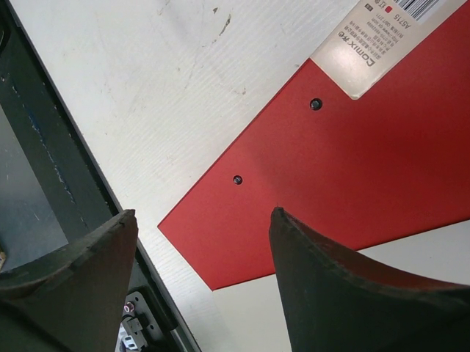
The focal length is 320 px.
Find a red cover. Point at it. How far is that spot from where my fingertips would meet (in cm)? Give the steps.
Where the fingertips would meet: pixel (202, 216), depth ≈ 14.9 cm
Red cover: pixel (389, 165), depth ≈ 19.9 cm
Forward = object depth - fingertip depth = 19.9 - 14.9 = 5.0 cm
Right of the fingertips ≈ 11.8 cm
Down from the fingertips ≈ -2.6 cm
Distance = √(forward² + right² + down²) = √(5.0² + 11.8² + (-2.6)²) = 13.1 cm
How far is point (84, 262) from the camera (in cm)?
8.6
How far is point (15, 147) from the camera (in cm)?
52.5
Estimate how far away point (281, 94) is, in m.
0.224
